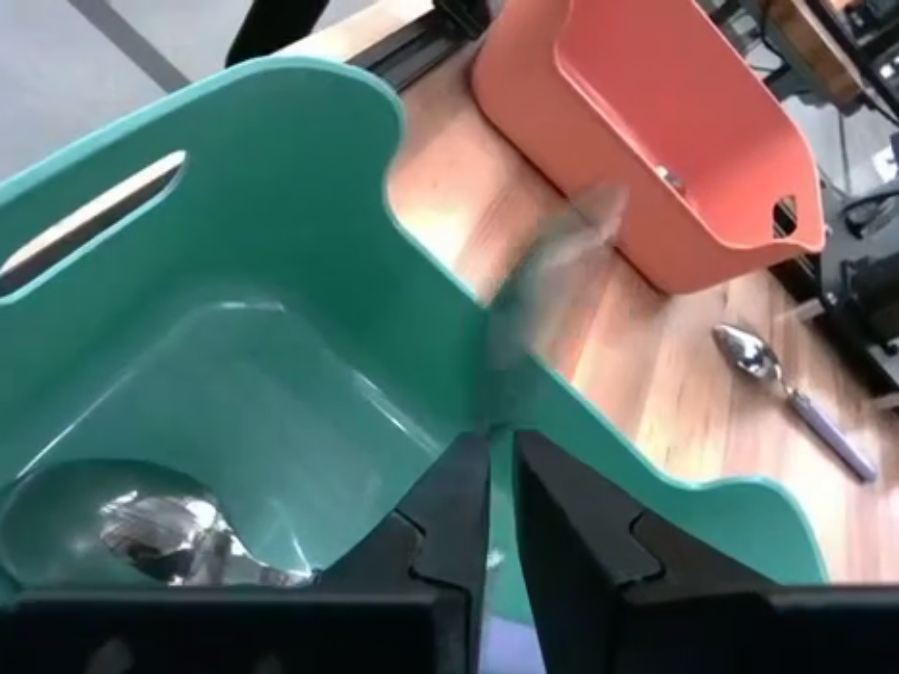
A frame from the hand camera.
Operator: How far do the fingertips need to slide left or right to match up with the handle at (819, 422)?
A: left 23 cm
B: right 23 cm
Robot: B: right 23 cm
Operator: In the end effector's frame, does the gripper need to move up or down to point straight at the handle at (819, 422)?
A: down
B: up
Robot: A: down
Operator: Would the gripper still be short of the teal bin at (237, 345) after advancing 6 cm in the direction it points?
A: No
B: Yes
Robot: B: Yes
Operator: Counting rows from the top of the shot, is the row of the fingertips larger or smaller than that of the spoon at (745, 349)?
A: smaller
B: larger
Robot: B: larger
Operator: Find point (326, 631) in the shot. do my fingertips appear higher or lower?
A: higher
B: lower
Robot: A: higher
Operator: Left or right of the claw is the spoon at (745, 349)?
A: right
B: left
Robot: A: right
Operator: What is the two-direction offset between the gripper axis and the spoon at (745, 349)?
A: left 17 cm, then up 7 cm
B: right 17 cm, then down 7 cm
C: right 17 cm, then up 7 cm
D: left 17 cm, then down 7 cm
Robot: B: right 17 cm, then down 7 cm
